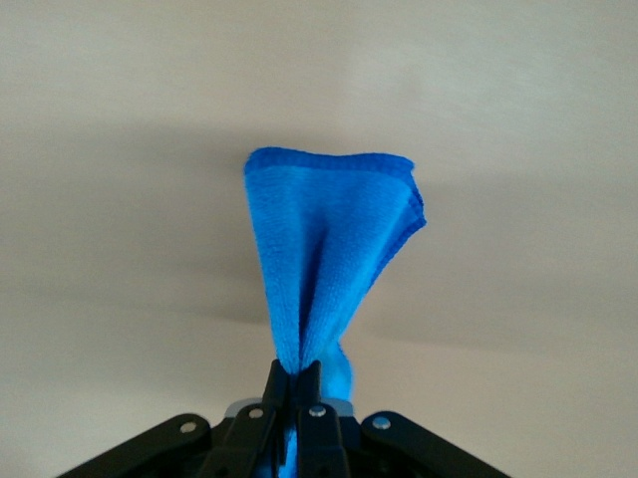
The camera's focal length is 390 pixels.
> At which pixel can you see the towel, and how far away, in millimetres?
(x=328, y=259), 153 mm
